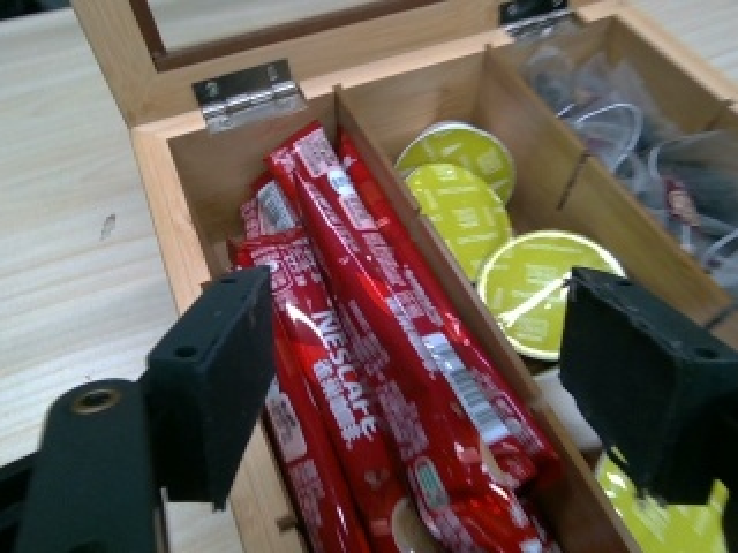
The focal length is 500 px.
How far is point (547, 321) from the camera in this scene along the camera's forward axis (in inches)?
6.98

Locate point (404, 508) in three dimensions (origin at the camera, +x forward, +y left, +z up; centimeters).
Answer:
(12.5, -0.9, -5.8)

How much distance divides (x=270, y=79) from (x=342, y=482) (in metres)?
0.152

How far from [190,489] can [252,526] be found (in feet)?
0.173

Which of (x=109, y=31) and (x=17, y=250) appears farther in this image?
(x=17, y=250)

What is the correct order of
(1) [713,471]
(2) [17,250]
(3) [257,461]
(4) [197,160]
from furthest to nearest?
1. (2) [17,250]
2. (4) [197,160]
3. (3) [257,461]
4. (1) [713,471]

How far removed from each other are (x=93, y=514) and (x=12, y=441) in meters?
0.194

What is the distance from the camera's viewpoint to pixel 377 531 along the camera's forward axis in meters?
0.123

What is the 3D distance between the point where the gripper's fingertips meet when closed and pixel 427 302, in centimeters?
4.0

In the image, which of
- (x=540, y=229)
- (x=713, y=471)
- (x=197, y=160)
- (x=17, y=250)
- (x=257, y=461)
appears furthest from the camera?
(x=17, y=250)

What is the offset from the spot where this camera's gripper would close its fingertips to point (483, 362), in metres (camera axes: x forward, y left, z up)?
(0.029, -0.021, -0.017)

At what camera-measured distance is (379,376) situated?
135mm

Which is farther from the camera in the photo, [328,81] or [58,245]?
[58,245]

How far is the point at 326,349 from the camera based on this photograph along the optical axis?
0.144 metres

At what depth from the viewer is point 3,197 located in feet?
0.882

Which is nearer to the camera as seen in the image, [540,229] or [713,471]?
[713,471]

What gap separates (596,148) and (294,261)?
0.415ft

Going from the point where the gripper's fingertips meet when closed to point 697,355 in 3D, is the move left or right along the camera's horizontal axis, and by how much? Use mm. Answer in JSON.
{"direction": "right", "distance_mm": 33}

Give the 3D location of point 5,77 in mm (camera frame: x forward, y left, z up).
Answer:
(324, 234, 129)

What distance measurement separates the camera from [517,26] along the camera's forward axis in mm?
223

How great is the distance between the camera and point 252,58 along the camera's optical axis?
0.635 ft

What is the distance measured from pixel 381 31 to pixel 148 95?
9.5 centimetres

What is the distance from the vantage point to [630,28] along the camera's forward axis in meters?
0.222

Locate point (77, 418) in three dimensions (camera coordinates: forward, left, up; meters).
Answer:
(0.062, 0.036, -0.017)

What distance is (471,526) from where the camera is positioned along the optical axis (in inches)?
4.48

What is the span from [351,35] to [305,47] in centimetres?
2.0

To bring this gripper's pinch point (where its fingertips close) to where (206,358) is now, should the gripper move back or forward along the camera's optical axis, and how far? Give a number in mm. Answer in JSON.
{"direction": "back", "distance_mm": 44}
